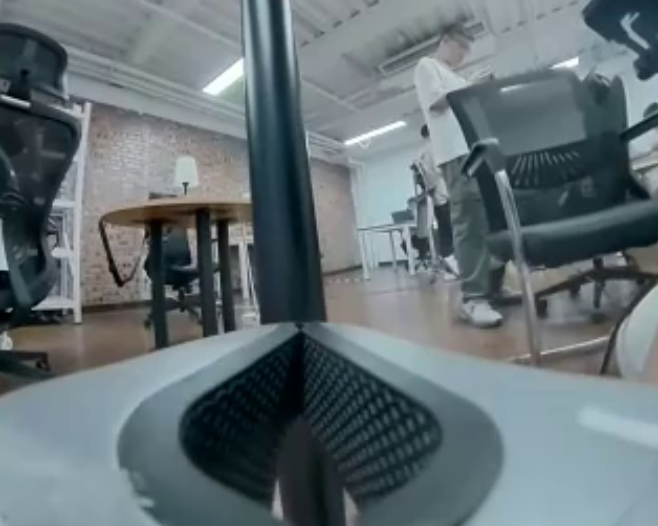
camera-to-point (474,277) distance ... 1.6 metres.
estimated depth of point (32,187) ... 0.7 metres.
point (122,252) camera depth ... 3.1 metres.
point (371,93)-point (124,267) closer to camera ... Point (124,267).
point (89,294) range from camera ... 2.9 metres.
point (214,63) distance to camera ... 3.3 metres.
